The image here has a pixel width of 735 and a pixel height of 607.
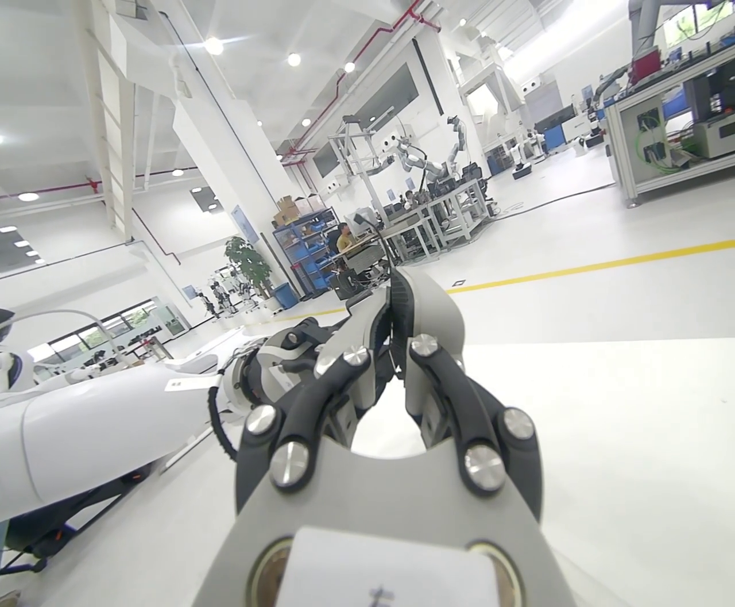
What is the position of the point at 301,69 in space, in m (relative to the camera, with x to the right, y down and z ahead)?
(-1.881, -4.579, 5.464)

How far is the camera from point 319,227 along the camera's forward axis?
4.822 m

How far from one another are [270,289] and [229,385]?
5.544 metres

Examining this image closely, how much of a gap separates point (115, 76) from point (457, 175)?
5.421 meters

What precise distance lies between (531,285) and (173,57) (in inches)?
224.25

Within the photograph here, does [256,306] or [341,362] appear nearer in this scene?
[341,362]

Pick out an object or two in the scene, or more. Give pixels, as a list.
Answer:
- zip tie [390, 256]

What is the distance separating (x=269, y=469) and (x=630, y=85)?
12.012ft

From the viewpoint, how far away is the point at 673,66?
201.6 centimetres

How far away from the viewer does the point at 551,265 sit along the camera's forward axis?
2097 mm

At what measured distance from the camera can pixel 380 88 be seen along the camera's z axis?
6014mm

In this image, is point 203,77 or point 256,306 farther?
point 256,306

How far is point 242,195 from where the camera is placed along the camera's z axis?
14.912ft

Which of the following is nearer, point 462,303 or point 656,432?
point 656,432

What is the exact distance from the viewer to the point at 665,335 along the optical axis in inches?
43.76

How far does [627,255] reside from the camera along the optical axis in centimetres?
175.3

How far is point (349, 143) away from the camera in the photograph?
391.9 cm

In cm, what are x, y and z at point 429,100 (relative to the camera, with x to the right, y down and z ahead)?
(89.9, -410.7, 569.9)
